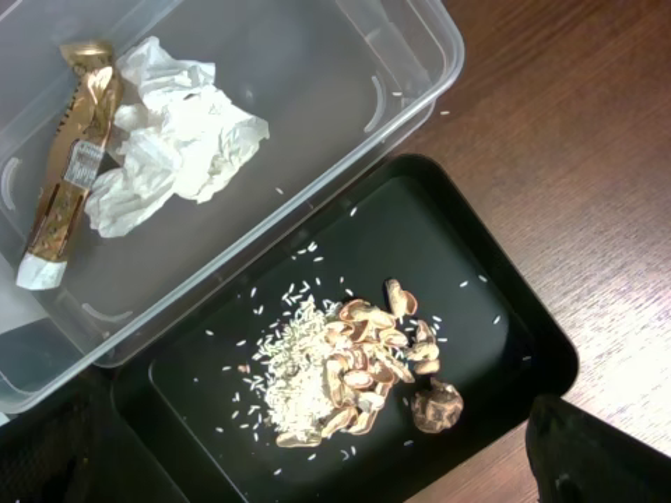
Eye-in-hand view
Q1. left or right: which way does the black rectangular tray near (399, 229) go to reach the gold-brown wrapper?
(A) left
(B) right
A1. (A) left

Q2. If the robot picked up the black rectangular tray near (399, 229) and carried it over to the gold-brown wrapper, would it move up or down in the image?
(A) down
(B) up
A2. (B) up

